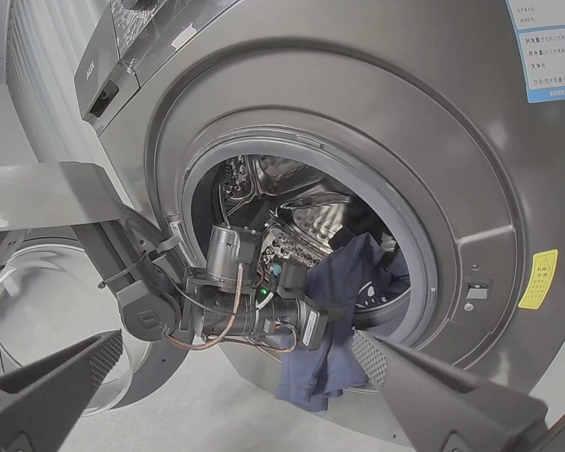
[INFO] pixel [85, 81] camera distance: 26.5 cm
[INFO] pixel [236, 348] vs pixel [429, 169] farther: Pixel [236, 348]
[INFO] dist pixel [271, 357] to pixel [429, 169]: 41.3 cm
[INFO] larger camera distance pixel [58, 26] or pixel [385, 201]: Pixel [58, 26]
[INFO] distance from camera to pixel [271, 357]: 43.9 cm
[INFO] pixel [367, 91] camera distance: 14.4 cm
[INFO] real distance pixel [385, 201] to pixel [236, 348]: 47.7 cm
